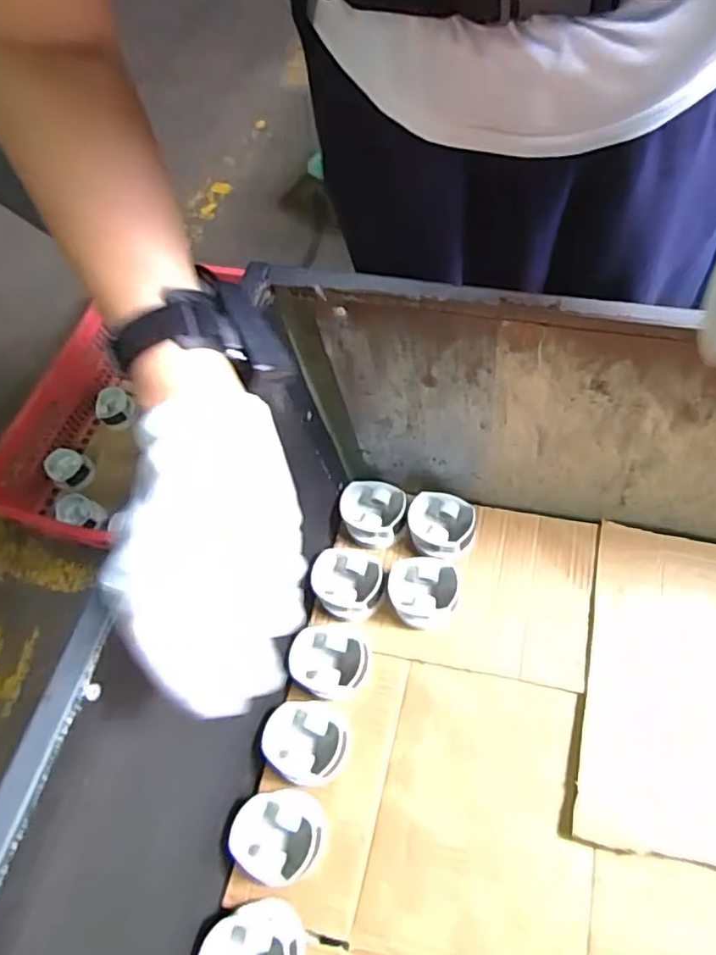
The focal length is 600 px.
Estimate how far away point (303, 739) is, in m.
0.576
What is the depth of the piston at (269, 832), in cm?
55.8
